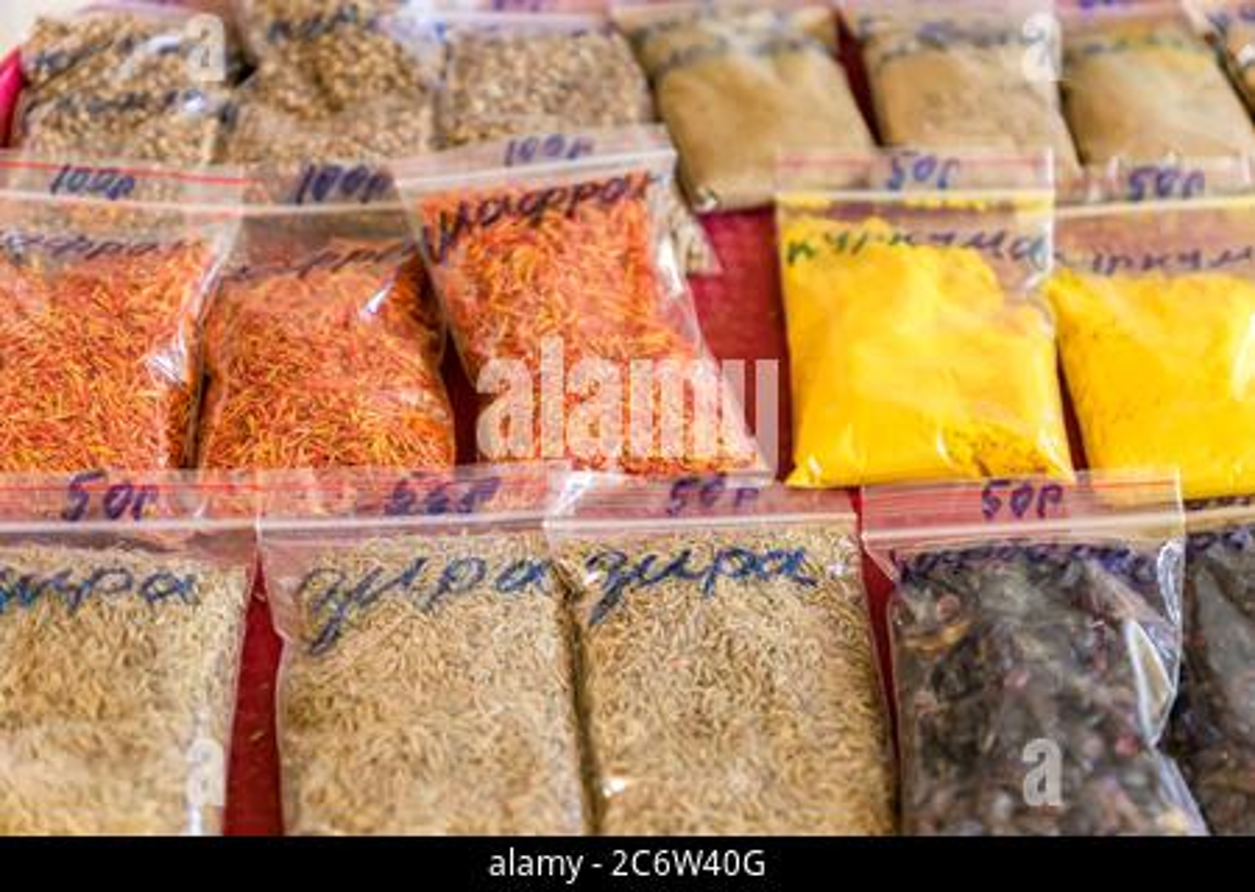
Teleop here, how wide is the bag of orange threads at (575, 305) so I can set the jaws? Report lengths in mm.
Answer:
70 mm
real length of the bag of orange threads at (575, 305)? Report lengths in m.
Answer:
It measures roughly 0.113 m.
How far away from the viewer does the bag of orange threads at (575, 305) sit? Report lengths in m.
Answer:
0.667 m from the camera.
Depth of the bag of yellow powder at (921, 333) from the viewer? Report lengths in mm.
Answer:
The depth is 673 mm.
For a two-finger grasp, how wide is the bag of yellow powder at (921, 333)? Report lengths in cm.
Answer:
7.7 cm, roughly.
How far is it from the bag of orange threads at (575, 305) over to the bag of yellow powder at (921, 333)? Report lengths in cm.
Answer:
It's about 10.3 cm.
